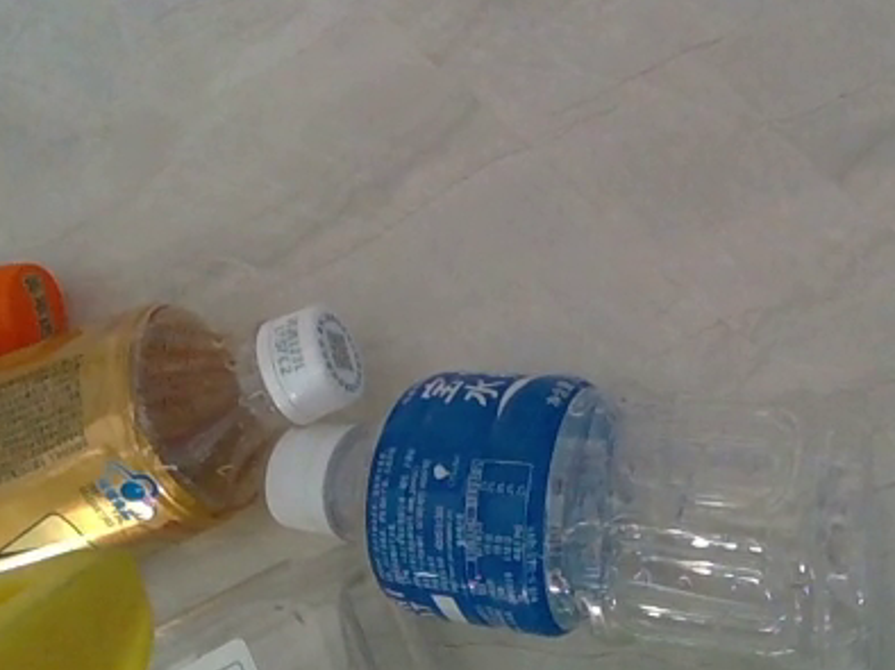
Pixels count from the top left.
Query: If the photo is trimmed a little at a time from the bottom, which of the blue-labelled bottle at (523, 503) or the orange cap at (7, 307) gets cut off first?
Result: the blue-labelled bottle
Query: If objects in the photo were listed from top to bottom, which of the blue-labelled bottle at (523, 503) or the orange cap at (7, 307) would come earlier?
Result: the orange cap
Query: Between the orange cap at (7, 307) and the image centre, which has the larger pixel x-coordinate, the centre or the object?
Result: the centre
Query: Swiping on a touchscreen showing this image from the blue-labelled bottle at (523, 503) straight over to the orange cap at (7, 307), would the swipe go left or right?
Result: left
